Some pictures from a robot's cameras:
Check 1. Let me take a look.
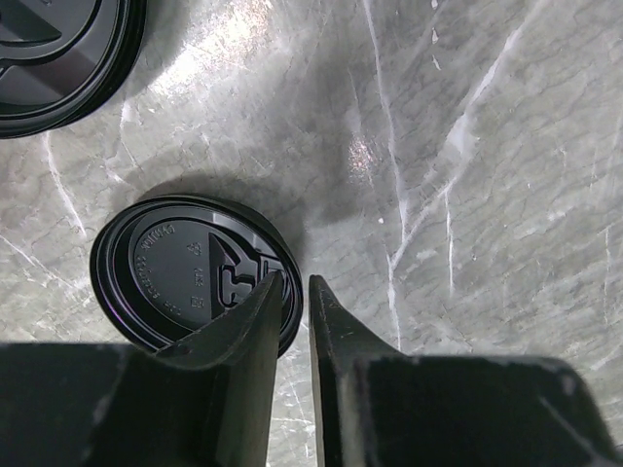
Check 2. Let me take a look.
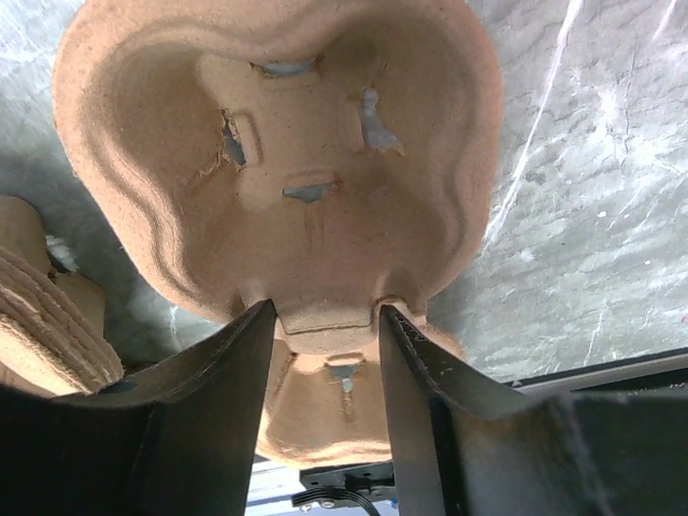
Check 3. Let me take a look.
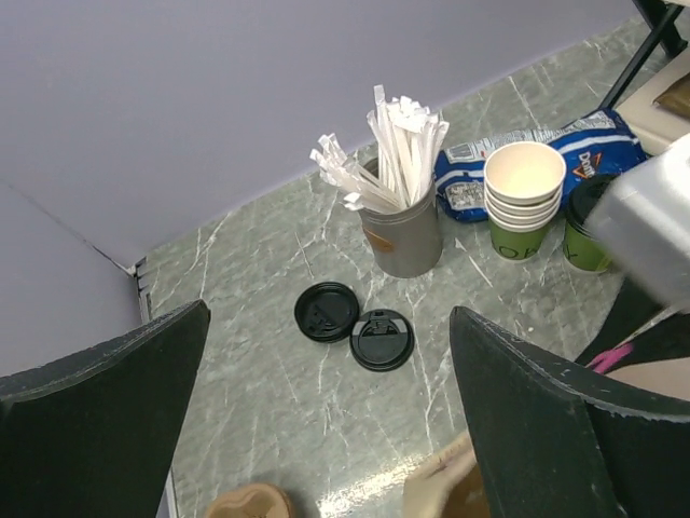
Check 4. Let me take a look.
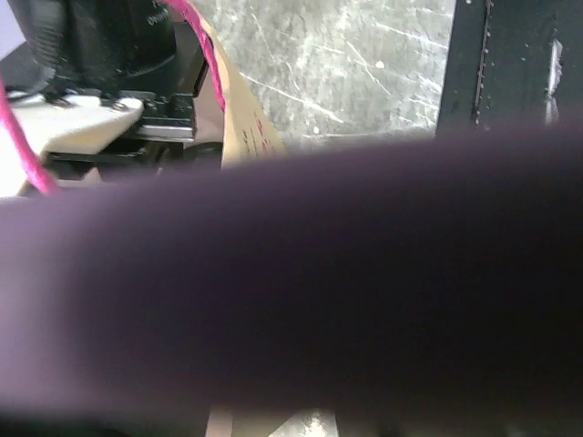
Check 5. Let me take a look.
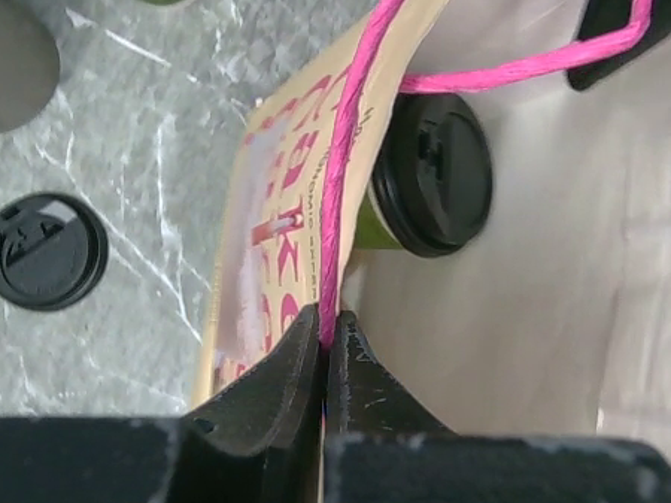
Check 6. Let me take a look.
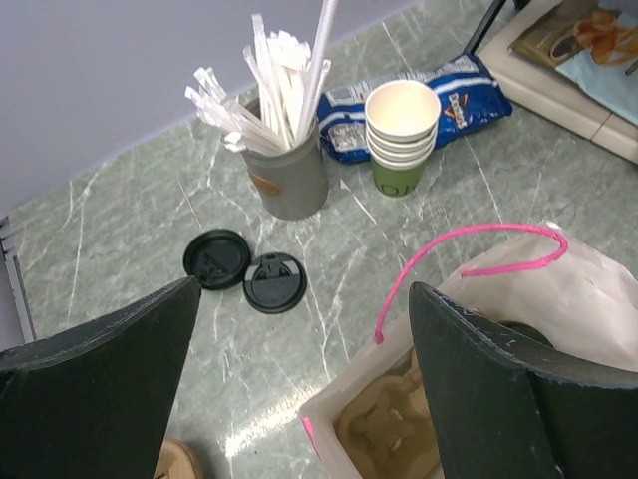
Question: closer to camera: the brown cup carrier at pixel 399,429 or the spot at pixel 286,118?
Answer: brown cup carrier at pixel 399,429

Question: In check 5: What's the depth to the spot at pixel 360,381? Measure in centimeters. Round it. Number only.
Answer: 10

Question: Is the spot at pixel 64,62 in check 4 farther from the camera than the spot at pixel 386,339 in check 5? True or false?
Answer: false

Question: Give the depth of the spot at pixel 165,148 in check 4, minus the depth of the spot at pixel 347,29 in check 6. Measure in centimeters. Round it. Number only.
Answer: -60

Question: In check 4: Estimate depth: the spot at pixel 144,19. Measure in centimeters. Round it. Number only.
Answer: 13

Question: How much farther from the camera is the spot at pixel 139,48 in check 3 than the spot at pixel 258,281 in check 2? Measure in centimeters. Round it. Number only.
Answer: 39

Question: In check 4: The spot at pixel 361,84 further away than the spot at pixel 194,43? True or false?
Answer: true

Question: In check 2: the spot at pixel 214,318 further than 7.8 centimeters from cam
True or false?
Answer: true

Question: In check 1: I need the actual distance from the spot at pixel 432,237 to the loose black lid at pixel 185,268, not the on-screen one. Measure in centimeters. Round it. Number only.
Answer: 11

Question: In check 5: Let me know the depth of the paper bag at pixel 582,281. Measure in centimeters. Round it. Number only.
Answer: 26

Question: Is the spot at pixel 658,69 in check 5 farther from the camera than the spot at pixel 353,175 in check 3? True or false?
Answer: false

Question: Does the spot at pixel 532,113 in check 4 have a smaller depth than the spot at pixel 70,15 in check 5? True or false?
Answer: true

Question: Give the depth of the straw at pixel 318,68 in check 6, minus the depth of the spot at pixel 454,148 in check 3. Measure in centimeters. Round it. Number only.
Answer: -26

